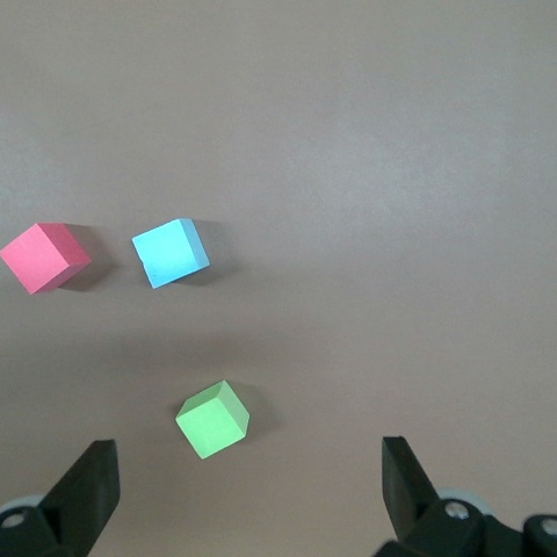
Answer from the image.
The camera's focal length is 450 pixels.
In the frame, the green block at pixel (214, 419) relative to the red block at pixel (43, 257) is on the right.
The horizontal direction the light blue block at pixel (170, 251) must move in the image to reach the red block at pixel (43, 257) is left.
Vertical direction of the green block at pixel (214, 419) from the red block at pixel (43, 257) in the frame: down
